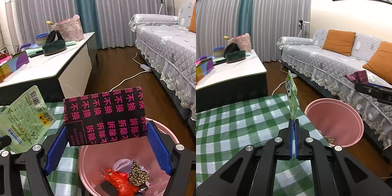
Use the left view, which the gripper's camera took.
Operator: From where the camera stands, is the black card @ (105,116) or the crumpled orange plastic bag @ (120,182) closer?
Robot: Closer: the black card
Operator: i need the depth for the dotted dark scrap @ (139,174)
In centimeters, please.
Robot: 35.3 centimeters from the camera.
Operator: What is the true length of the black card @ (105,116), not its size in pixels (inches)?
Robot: About 3.0 inches, I think.
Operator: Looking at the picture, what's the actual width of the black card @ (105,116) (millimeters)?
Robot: Probably around 48 millimeters.
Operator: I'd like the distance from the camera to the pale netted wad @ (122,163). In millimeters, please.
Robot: 372 millimeters.
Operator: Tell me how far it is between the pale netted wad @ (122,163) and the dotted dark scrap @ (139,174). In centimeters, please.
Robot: Best guess: 7.8 centimeters.
